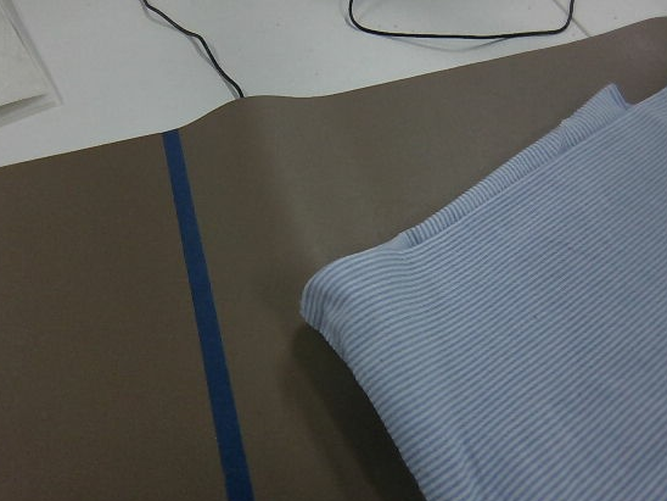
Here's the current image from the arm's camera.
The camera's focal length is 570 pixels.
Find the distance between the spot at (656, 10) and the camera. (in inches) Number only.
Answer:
23.1
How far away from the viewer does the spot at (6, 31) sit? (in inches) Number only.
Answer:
23.4
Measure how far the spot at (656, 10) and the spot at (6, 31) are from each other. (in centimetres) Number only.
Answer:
67.4
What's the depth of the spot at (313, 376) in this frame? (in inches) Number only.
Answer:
9.8
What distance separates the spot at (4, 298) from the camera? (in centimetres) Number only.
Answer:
27.9
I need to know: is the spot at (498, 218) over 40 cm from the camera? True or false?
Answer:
false
